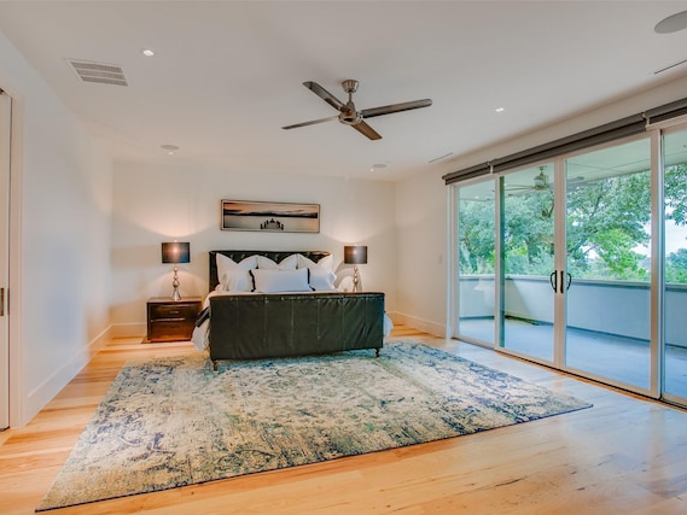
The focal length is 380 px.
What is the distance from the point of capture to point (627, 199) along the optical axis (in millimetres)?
3467

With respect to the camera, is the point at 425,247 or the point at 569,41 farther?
the point at 425,247

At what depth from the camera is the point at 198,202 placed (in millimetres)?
5851

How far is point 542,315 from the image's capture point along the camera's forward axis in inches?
168

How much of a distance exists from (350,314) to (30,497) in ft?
9.93

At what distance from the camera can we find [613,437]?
8.22 ft

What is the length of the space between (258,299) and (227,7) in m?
2.57

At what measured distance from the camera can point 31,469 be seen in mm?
2049

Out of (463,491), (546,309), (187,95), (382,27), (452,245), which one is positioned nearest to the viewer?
(463,491)

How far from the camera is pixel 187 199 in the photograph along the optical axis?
5.80m

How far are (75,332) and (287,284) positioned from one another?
2.55 meters

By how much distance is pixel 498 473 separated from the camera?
2090mm

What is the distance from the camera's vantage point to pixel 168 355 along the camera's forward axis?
178 inches

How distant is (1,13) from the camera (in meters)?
2.15

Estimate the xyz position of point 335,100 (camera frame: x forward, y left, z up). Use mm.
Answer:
(2818, 65, 1165)

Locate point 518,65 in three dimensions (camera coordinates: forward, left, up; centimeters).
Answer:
(278, -127, 139)

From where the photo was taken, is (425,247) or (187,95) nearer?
(187,95)

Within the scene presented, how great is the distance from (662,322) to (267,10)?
12.4 ft

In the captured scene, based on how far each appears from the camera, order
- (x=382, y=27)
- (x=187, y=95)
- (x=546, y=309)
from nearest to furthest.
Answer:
(x=382, y=27) < (x=187, y=95) < (x=546, y=309)

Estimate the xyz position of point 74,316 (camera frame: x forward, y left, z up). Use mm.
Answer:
(3700, 2661, -585)

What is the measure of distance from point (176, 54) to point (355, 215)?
14.5ft

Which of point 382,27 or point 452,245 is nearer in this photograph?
point 382,27

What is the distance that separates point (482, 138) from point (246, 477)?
4126mm
